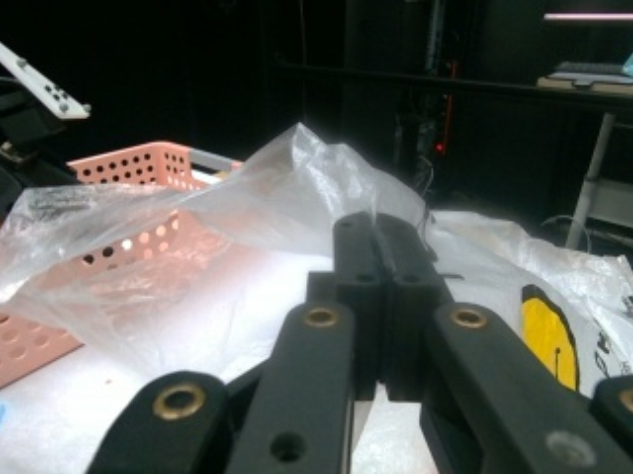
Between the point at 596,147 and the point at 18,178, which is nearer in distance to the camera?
the point at 18,178

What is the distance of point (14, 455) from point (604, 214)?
1.710 metres

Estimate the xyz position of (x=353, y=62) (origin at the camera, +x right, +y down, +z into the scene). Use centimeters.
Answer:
(12.6, -59.4, 145.2)

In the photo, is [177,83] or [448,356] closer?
[448,356]

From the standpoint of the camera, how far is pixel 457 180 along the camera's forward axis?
1.976 m

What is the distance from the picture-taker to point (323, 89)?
1.516 m

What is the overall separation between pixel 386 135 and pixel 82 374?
159.6 centimetres

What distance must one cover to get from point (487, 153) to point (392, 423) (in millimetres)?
1756

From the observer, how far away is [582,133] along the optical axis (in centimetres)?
142.9

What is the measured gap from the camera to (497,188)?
5.918 ft

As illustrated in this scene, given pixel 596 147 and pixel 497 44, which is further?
pixel 497 44

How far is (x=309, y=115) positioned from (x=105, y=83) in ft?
2.340

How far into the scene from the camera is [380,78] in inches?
44.00

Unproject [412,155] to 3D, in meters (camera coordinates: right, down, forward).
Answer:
(0.440, -0.375, 1.946)

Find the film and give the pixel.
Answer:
(214, 212)

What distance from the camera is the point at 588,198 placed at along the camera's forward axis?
1.428 metres

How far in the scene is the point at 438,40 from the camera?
1.795 metres

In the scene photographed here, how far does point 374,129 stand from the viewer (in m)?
1.700
